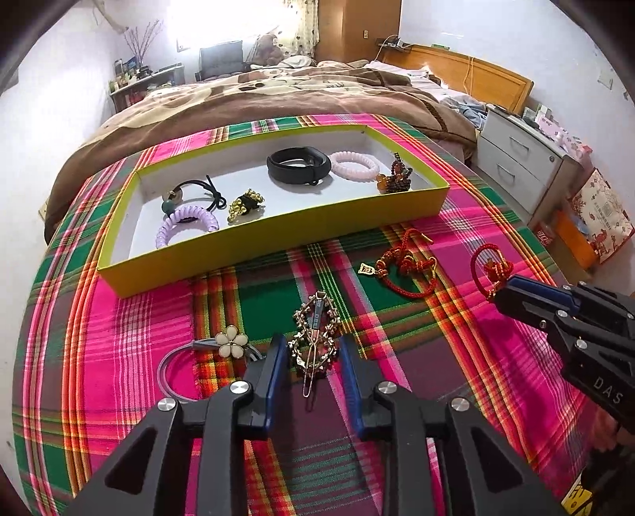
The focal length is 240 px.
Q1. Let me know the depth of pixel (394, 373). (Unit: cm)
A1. 11.9 centimetres

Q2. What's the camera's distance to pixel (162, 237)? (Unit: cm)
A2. 16.2 centimetres

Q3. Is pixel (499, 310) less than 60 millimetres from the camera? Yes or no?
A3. no

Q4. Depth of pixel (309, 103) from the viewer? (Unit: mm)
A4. 633 millimetres

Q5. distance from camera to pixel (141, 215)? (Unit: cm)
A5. 19.4 centimetres

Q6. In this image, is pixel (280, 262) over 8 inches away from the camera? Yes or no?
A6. no

